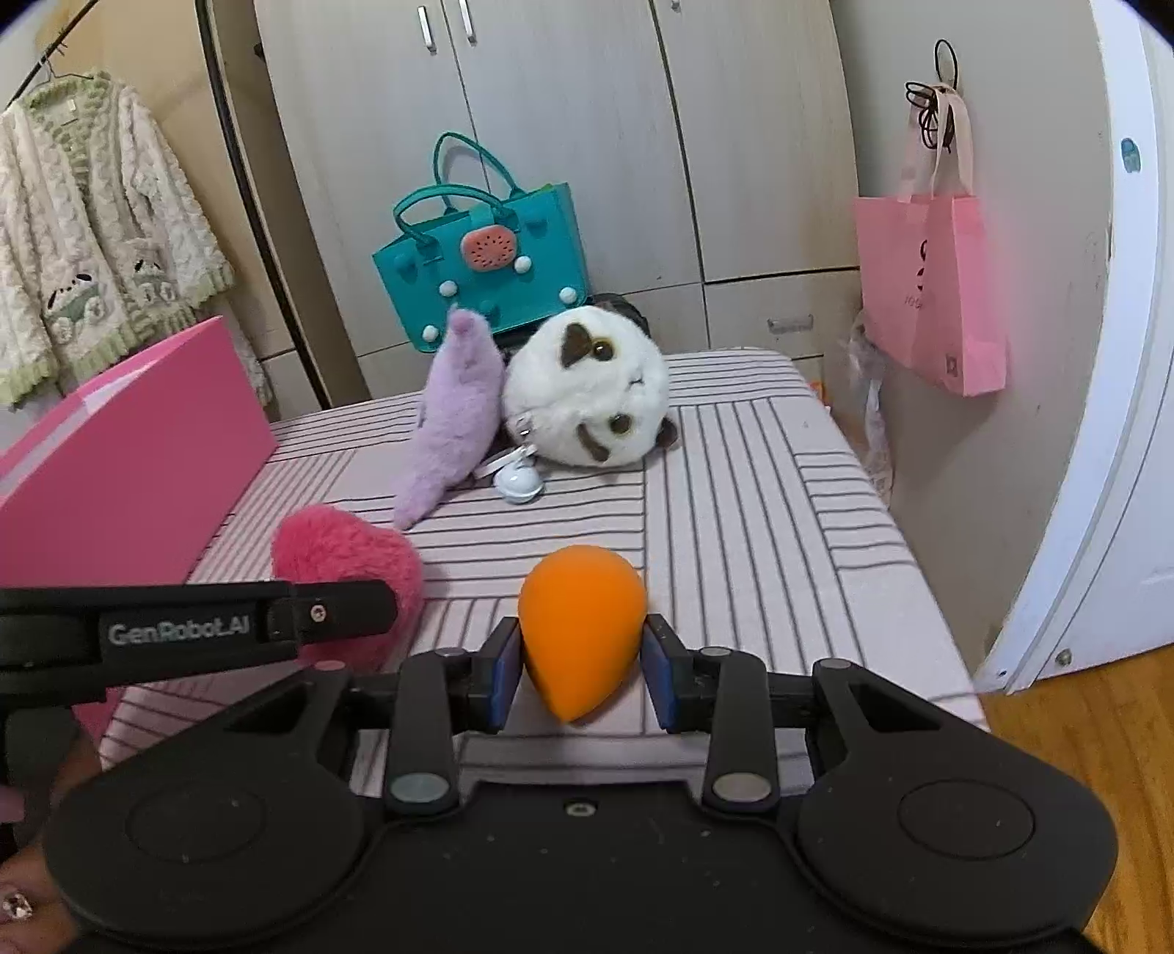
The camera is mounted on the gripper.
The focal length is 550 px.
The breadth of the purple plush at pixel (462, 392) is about 0.034 meters.
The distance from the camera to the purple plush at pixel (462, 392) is 0.233 meters.
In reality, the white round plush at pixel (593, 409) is 0.072 meters wide.
